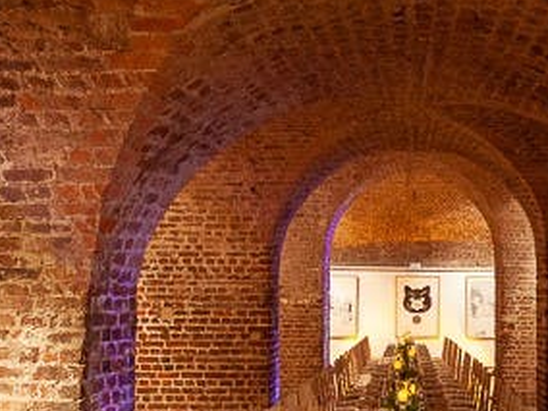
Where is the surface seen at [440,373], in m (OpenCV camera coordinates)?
(2.43, 2.44, 14.05)

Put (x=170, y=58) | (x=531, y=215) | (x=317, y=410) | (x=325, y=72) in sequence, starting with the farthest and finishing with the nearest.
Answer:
(x=531, y=215)
(x=317, y=410)
(x=325, y=72)
(x=170, y=58)

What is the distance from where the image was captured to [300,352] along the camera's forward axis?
14.1 metres

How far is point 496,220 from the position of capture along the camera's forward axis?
47.4ft

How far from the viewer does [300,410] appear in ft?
26.4

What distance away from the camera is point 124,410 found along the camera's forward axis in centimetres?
579

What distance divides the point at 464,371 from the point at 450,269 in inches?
296

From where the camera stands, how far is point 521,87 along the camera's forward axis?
603 cm

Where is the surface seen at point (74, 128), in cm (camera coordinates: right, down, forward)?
(-94, -37, 481)

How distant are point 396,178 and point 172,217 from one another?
822cm

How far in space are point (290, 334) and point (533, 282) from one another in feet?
12.1

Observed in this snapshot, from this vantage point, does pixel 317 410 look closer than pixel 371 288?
Yes

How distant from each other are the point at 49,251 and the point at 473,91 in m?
3.25

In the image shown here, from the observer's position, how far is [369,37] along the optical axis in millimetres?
5553

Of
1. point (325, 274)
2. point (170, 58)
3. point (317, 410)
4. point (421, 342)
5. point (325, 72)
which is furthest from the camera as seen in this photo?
point (421, 342)

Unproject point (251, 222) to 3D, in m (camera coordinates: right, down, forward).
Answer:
(-0.22, 0.18, 10.54)

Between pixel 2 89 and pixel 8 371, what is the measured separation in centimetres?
143

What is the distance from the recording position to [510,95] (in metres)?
6.38

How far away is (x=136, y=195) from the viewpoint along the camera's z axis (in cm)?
542

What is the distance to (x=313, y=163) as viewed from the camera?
10441mm

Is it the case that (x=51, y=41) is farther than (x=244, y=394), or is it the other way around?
(x=244, y=394)

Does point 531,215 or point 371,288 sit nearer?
point 531,215

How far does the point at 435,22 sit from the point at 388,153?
26.1 feet
